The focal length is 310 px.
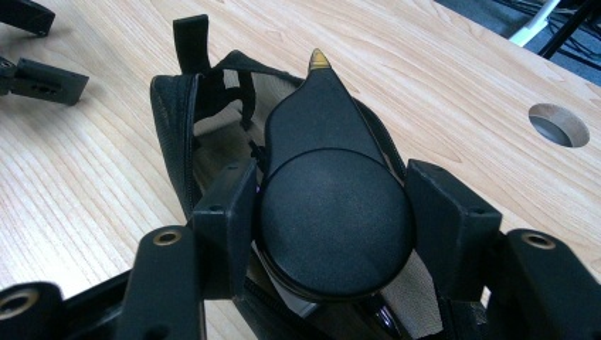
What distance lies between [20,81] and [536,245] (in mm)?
267

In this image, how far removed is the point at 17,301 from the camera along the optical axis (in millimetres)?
55

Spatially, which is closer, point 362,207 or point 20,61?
point 362,207

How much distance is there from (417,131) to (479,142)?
2.00 inches

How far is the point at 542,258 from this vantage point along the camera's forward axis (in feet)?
0.20

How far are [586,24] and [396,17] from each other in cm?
181.3

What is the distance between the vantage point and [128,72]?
0.829 ft

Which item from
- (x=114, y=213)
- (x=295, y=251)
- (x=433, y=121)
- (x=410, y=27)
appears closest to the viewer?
(x=295, y=251)

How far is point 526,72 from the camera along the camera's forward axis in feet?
0.98

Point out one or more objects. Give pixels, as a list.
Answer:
- open black zip case (192, 128)

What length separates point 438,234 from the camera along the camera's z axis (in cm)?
8.0

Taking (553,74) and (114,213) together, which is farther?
(553,74)

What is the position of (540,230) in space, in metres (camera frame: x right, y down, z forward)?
(0.163, 0.041, 0.207)

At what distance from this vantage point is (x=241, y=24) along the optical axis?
30.0 centimetres

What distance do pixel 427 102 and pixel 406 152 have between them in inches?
2.44

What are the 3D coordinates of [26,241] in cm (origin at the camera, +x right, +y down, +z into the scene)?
(-15.5, 4.1, 17.4)

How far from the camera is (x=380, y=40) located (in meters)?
0.31

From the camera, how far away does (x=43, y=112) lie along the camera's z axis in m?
0.22
